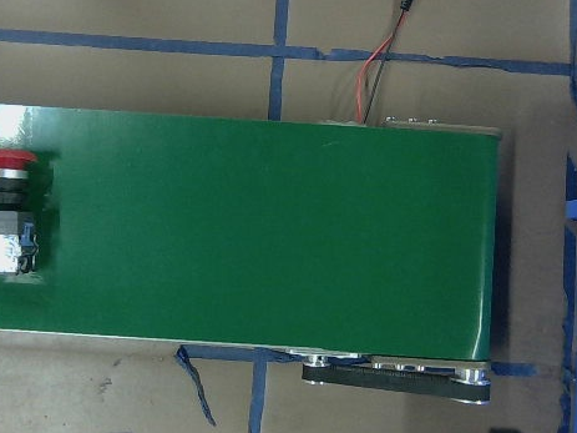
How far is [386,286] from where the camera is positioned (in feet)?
1.26

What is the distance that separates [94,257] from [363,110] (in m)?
0.23

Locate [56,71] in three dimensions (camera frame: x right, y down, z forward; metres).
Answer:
(-0.183, -0.114, 0.456)

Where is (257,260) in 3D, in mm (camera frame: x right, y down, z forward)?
(-21, 29, 382)

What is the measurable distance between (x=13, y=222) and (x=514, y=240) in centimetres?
36.5

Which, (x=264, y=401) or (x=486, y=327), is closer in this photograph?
(x=486, y=327)

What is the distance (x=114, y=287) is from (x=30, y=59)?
20.9cm

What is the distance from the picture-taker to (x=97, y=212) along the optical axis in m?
0.38

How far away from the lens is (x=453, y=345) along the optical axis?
38.3 centimetres

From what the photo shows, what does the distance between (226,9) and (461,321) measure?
297 mm

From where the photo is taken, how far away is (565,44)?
477mm

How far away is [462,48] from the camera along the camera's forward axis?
0.47m

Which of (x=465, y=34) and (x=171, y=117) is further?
(x=465, y=34)

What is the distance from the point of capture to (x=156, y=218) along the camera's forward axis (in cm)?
38.2

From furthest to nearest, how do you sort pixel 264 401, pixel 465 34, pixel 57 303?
pixel 465 34, pixel 264 401, pixel 57 303

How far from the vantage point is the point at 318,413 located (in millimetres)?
445

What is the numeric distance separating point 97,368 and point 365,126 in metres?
0.27

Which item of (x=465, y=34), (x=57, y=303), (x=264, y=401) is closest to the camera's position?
(x=57, y=303)

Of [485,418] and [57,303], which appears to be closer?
[57,303]

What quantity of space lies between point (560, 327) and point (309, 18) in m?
0.31

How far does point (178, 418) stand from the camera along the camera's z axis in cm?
44.0

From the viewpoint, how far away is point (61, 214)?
0.38m

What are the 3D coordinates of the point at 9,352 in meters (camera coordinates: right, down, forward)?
(-0.216, 0.105, 0.437)
